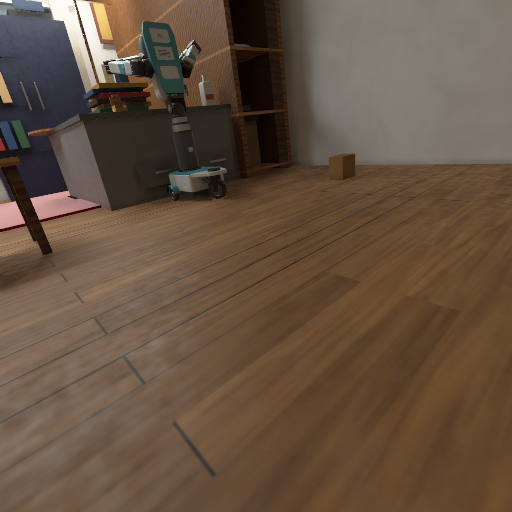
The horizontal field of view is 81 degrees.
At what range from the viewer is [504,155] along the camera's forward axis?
2.151m

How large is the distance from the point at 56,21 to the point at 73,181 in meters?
2.381

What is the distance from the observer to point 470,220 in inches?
48.79

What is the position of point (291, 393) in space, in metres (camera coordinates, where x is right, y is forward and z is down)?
(0.066, 0.557, 0.256)

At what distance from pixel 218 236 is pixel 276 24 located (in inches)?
105.61

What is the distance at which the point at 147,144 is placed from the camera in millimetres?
2503

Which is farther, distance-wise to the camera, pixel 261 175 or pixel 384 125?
pixel 261 175

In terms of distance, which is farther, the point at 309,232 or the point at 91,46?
the point at 91,46

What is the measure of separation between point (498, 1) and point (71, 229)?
10.353 ft

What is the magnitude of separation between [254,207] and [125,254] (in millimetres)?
856

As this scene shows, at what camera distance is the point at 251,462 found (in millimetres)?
451

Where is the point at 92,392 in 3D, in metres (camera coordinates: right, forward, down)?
(-0.342, 0.624, 0.285)

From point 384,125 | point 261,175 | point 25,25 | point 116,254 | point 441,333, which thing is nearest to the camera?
point 441,333

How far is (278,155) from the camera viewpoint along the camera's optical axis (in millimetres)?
3353

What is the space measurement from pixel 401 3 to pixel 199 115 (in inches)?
71.49

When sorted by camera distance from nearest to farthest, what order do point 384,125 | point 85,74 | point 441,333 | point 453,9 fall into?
point 441,333 < point 453,9 < point 384,125 < point 85,74

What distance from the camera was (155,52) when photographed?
2.163m

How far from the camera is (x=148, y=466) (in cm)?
46.5

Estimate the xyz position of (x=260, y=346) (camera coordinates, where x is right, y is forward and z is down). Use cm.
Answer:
(1.0, 68.9, 20.9)

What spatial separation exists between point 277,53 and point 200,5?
2.706 feet

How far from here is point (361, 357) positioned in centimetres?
61.7

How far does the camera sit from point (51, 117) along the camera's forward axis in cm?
396.0

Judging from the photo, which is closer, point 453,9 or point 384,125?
point 453,9
